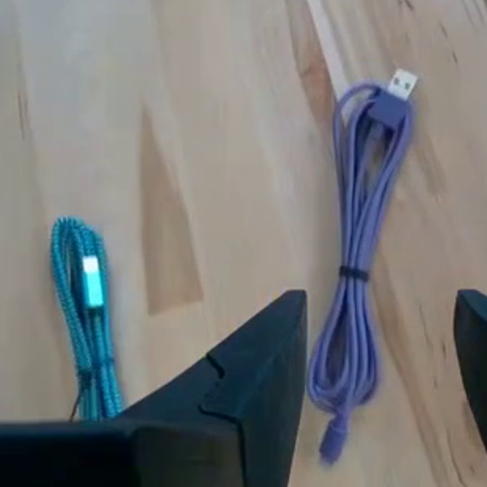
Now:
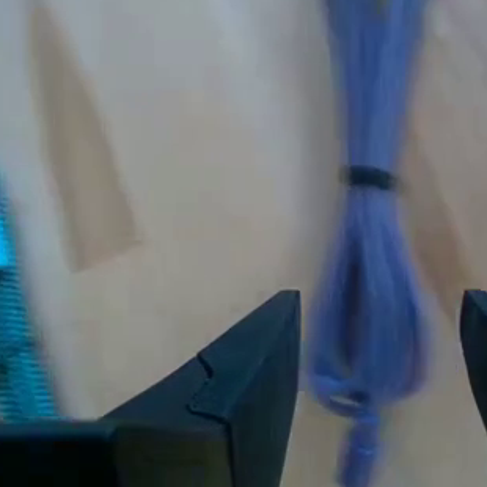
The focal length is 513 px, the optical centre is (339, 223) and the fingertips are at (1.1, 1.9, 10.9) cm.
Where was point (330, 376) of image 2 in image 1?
[321, 387]
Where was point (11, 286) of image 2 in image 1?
[104, 321]
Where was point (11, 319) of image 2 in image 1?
[102, 343]
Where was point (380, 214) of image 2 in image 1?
[360, 293]
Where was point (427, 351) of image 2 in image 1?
[378, 377]
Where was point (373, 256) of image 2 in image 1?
[354, 316]
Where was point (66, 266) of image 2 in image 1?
[146, 311]
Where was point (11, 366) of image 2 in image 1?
[97, 375]
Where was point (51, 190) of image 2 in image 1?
[140, 261]
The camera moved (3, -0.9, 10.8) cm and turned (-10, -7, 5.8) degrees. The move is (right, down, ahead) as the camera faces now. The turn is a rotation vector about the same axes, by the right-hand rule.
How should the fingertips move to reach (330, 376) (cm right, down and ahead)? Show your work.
Same point in image 1: (321, 387)
Lens distortion: small
Corrected for the turn = (321, 387) rotated by (10, 7, -5.8) degrees = (395, 291)
Disparity in y = 291 - 376 = -85 px
Pixels from centre = 291 - 223 = 68 px
Depth = (focal length * move down - pixels from centre * move ahead) / disparity = (513 * (-0.9) - 68 * 10.8) / (-85) = (-461.7 - 734.4) / (-85) = -1196.1 / (-85) = 14.1 cm
Right of the camera = (x - centre x) * depth / focal length = (330 - 339) * 14.1 / 513 = -0.2 cm
Down from the camera = (y - centre y) * depth / focal length = (376 - 223) * 14.1 / 513 = 4.2 cm
Offset = (right, down, depth) - fingertips = (-0.2, 4.2, 14.1) - (1.1, 1.9, 10.9) = (-1.3, 2.3, 3.2) cm
Between the fingers? no
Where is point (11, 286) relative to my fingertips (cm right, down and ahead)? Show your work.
Same point in image 1: (104, 321)
Lens distortion: small
Corrected for the turn = (104, 321) rotated by (10, 7, -5.8) degrees = (186, 247)
Disparity in x = 186 - 11 = 175 px
Pixels from centre = 186 - 339 = -153 px
Depth = (focal length * move right - pixels from centre * move ahead) / disparity = (513 * 3 - (-153) * 10.8) / 175 = (1539 - (-1652.4)) / 175 = 3191.4 / 175 = 18.2 cm
Right of the camera: about -11.8 cm
Down from the camera: about 2.3 cm
Offset = (right, down, depth) - fingertips = (-11.8, 2.3, 18.2) - (1.1, 1.9, 10.9) = (-12.9, 0.4, 7.3) cm
Between the fingers? no
